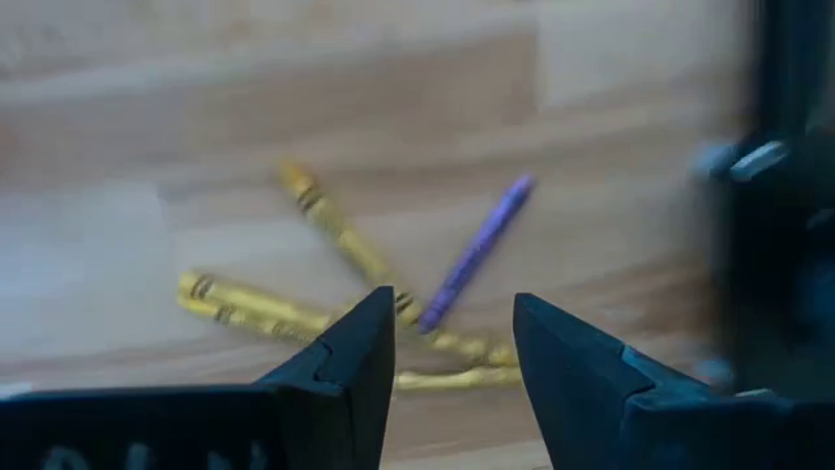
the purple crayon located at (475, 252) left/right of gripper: Right
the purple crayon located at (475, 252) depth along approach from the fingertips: 8 centimeters
